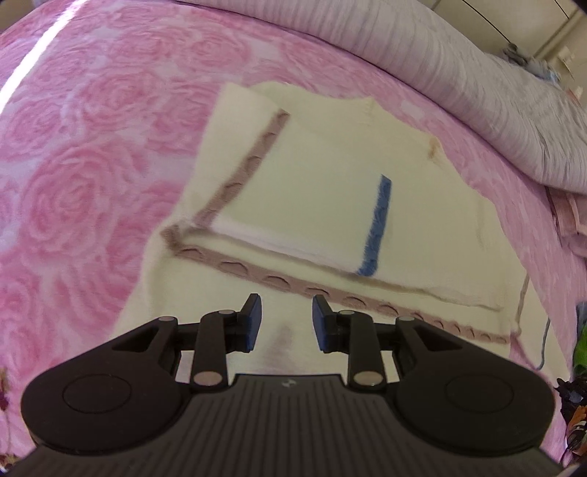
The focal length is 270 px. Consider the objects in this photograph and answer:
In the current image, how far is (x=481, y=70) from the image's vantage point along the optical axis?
41.9 centimetres

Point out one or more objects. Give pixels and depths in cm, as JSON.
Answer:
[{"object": "grey ribbed duvet", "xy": [440, 66], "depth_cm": 36.9}, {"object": "pink rose blanket", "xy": [73, 183], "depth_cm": 18.7}, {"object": "cream garment", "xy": [323, 176], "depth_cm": 27.8}]

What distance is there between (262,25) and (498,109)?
49.0 cm

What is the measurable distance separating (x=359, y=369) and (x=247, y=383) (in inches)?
1.17

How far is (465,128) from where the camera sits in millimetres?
447

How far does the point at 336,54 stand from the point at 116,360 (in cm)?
49.2

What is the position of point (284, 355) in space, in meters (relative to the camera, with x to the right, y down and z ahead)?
(-0.004, 0.086, 0.189)

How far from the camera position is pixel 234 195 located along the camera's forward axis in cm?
23.4

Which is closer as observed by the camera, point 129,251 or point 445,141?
point 129,251

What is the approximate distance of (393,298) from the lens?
24.2 cm

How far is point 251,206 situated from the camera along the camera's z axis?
0.236 metres

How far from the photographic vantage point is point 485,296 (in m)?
0.301

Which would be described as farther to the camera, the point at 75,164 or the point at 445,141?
the point at 445,141

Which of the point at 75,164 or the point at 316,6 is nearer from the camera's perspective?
the point at 75,164

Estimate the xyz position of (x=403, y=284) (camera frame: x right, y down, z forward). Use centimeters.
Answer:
(11.4, 4.6, 25.5)

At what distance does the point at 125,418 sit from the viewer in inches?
1.63

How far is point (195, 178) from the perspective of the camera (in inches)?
8.87

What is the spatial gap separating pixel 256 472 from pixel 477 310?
35.4 cm
